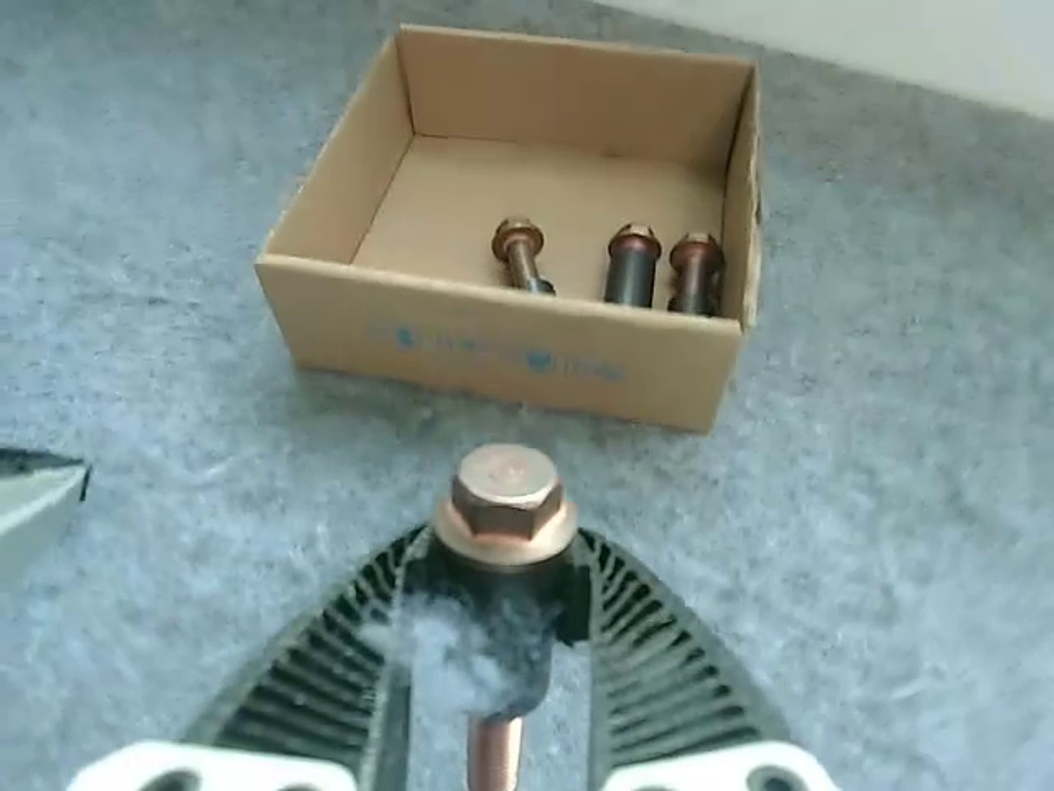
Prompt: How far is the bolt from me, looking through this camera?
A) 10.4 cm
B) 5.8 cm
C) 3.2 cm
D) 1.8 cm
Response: A

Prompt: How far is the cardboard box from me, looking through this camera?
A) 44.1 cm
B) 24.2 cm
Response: B

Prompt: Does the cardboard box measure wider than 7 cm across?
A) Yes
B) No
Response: A

